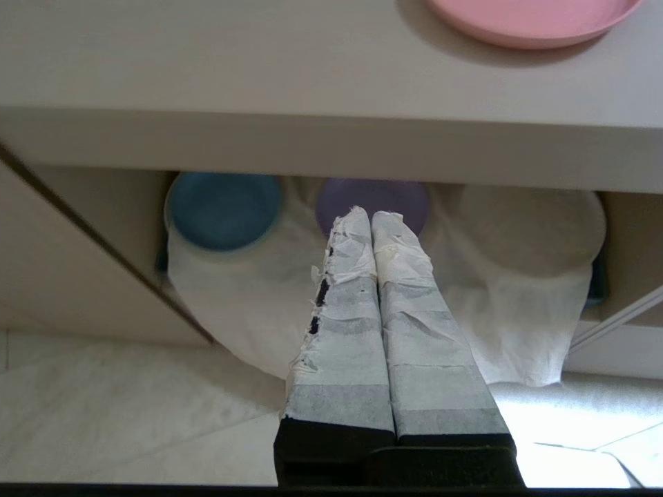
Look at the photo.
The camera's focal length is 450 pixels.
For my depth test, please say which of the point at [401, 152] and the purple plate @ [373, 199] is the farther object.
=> the purple plate @ [373, 199]
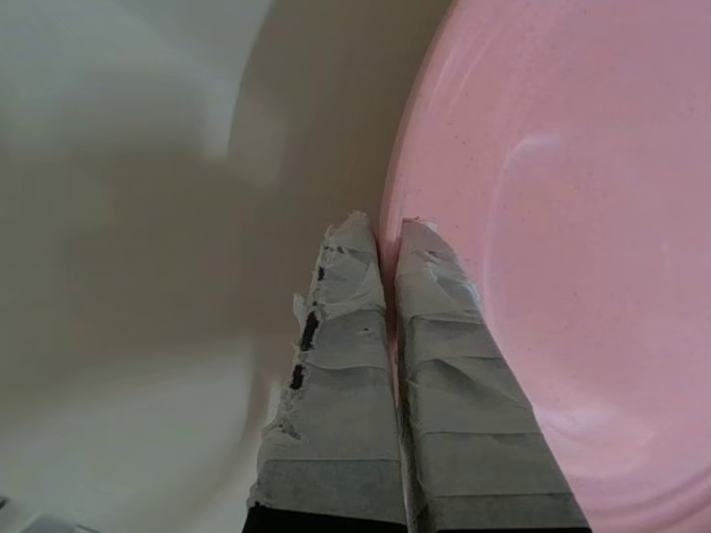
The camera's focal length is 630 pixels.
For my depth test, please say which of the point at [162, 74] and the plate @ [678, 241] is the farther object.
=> the plate @ [678, 241]
